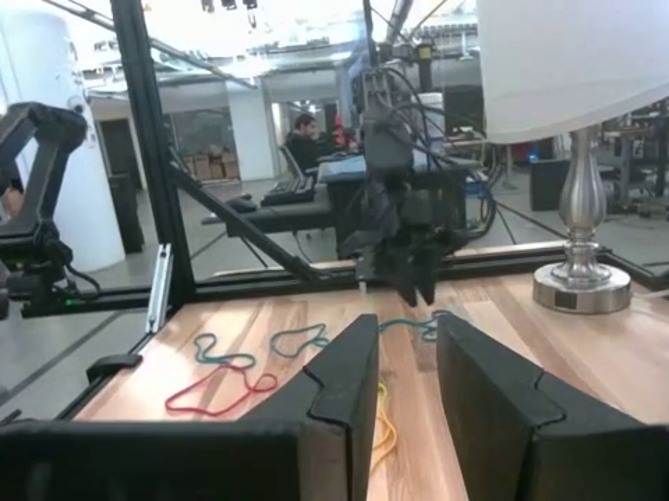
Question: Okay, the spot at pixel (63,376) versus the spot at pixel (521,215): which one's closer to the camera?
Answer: Should be the spot at pixel (63,376).

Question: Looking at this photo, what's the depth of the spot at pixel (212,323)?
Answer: I'd estimate 690 millimeters.

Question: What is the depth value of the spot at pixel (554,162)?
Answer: Looks like 4171 millimeters.

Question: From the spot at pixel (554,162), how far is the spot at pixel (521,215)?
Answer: Estimated: 621 millimeters.

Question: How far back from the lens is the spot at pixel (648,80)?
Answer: Close to 438 millimeters.

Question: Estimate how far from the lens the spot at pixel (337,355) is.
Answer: Close to 81 millimeters.

